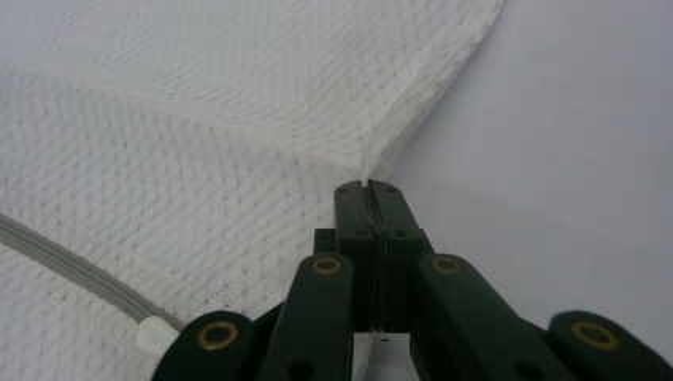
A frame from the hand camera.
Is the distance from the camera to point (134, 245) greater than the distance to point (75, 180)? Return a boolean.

false

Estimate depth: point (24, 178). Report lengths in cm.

16.4 centimeters

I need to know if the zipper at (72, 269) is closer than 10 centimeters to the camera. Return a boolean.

false

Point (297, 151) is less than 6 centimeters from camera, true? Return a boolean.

false

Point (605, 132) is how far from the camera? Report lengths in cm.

13.7 centimeters

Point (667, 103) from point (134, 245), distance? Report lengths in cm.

21.8 centimeters

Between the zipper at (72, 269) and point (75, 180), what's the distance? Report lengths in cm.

4.7 centimeters

